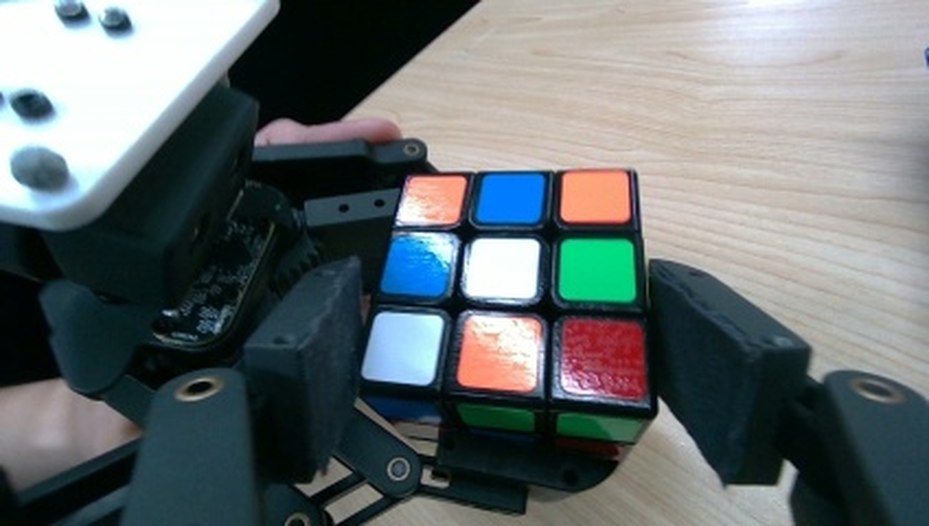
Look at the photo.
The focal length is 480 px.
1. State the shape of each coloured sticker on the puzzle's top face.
Square with rounded corners
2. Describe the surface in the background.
Light wood-grain tabletop
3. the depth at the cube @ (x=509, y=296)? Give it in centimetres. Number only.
8.9
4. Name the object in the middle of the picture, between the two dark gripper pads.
Rubik's cube
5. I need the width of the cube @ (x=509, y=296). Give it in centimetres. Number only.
4.9
